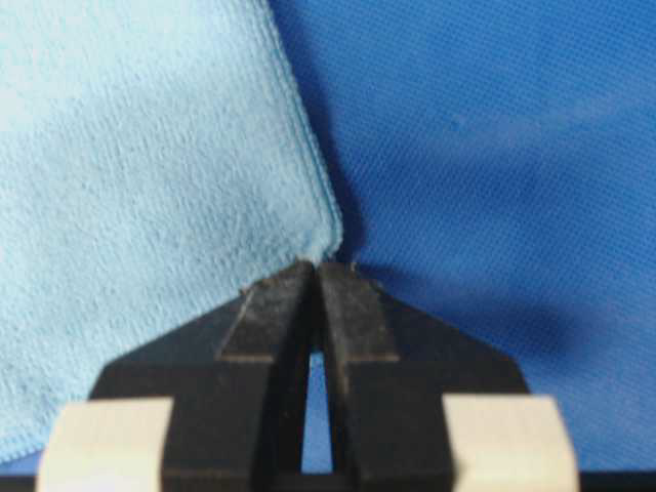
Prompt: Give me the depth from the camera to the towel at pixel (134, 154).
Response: 6.0 inches

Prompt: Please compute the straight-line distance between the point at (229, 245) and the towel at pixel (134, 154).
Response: 1.2 inches

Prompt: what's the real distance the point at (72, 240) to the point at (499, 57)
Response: 4.4 inches

